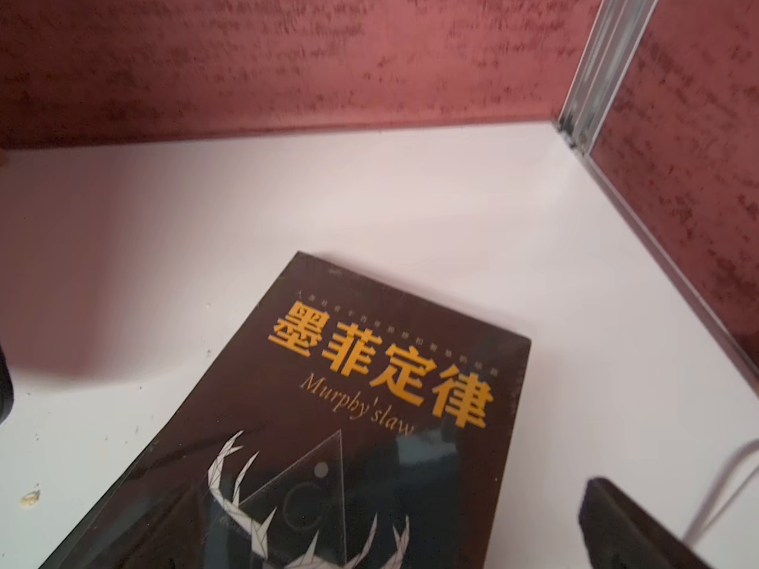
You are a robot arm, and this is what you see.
* **the dark book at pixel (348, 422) forward offset from the fingertips along the approach axis:** 7.5 centimetres
